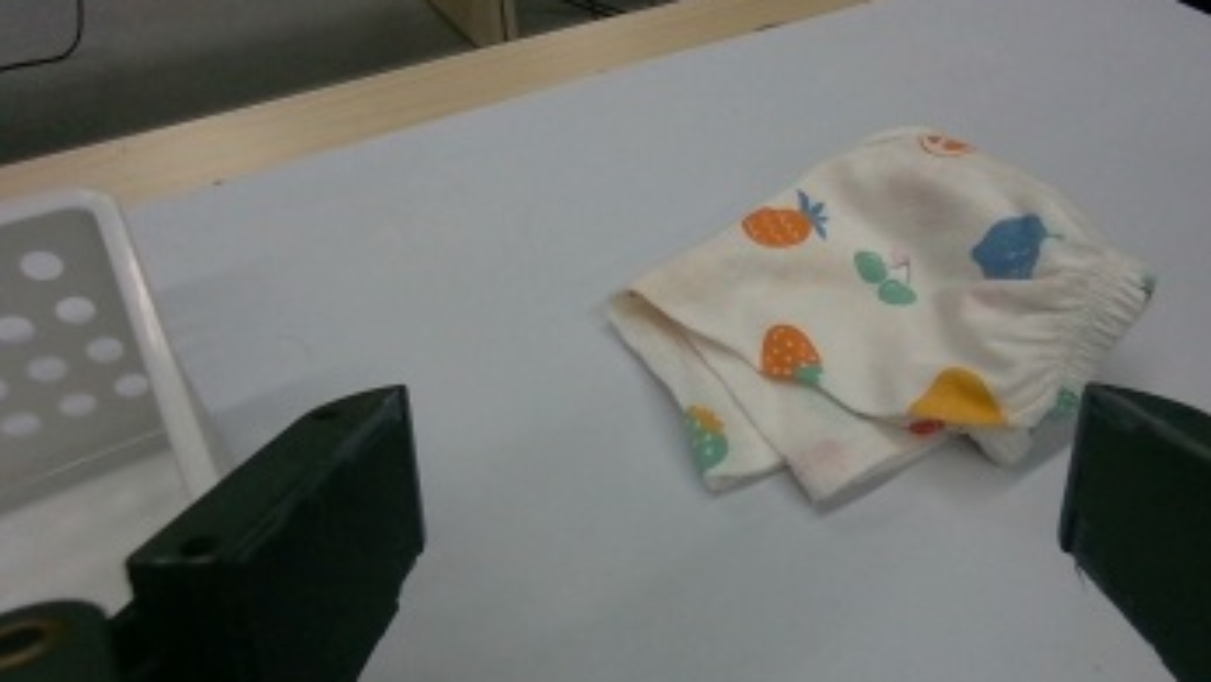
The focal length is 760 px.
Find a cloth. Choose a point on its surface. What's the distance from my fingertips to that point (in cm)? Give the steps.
Where the fingertips would meet: at (747, 418), depth ~ 11.4 cm
Cloth: at (911, 302), depth ~ 29.0 cm
Forward = object depth - fingertip depth = 29.0 - 11.4 = 17.6 cm
Right of the fingertips ~ 7.8 cm
Down from the fingertips ~ -3.2 cm
Total distance = sqrt(forward**2 + right**2 + down**2) = sqrt(17.6**2 + 7.8**2 + (-3.2)**2) = 19.5 cm
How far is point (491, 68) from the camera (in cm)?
47.6
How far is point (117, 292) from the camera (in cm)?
21.5
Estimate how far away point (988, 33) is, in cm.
50.1
